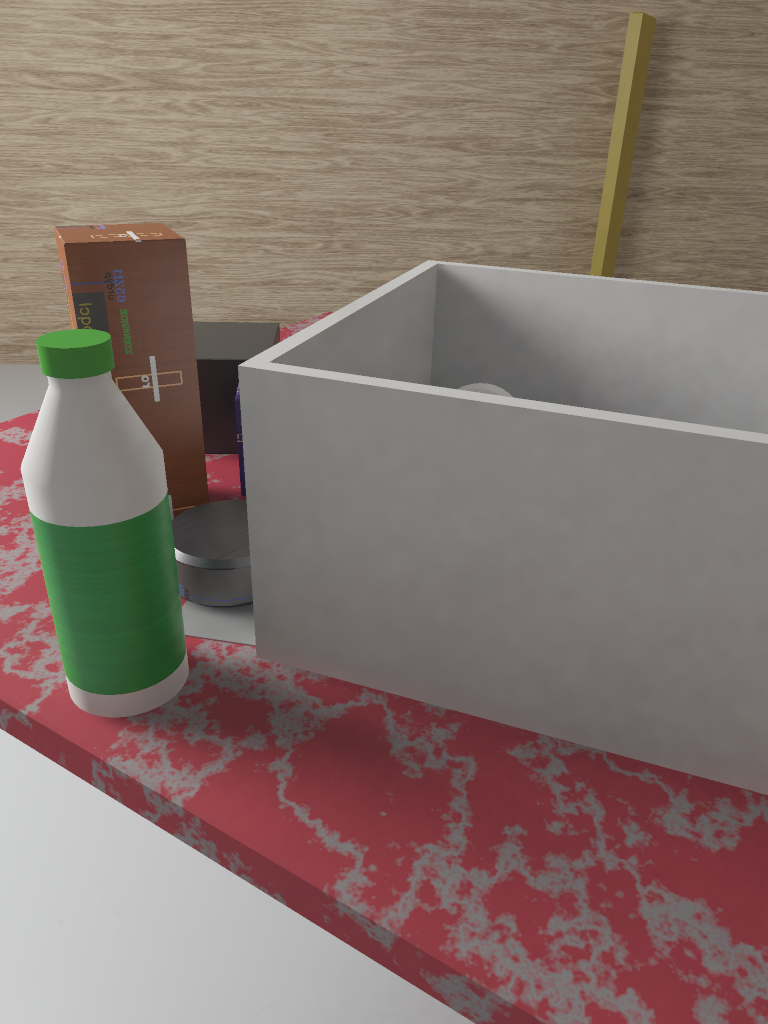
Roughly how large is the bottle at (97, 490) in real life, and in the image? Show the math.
Actual span ≈ 19.0 cm
Edges: (64, 330), (144, 711)
Span in the image = √((144 - 64)² + (711 - 330)²) = 389 px
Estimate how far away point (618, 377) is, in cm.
57.9
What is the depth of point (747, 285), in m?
3.229
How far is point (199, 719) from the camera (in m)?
0.386
